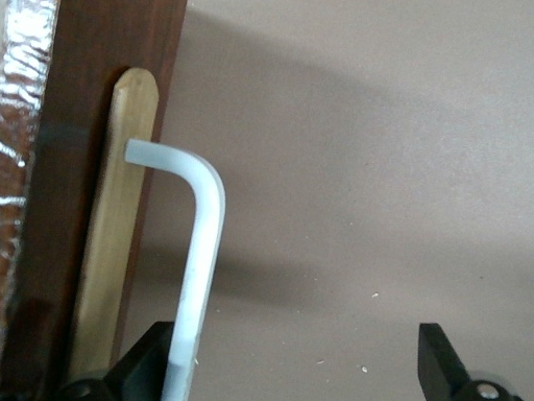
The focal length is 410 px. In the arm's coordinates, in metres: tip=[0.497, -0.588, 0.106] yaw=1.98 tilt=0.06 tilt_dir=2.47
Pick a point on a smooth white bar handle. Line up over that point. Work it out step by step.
Smooth white bar handle: pixel (158, 156)
Spot straight below the gripper: (300, 271)
Gap right in the image: about -0.039 m
Gap up in the image: about 0.076 m
Image right, in the arm's axes = (cos(yaw), sin(yaw)) = (cos(1.98), sin(1.98)) = (-0.398, 0.917)
Image up, in the arm's axes = (-sin(yaw), cos(yaw)) = (-0.917, -0.398)
Move = gap right * image right + gap up * image up = -0.039 * (-0.398, 0.917) + 0.076 * (-0.917, -0.398) = (-0.054, -0.066) m
Goal = tip + move = (0.497, -0.588) + (-0.054, -0.066) = (0.443, -0.654) m
Length of the move = sqrt((-0.054)^2 + (-0.066)^2) = 0.085 m
Lined up to begin with (within 0.02 m)? 0.085 >= 0.02, so no
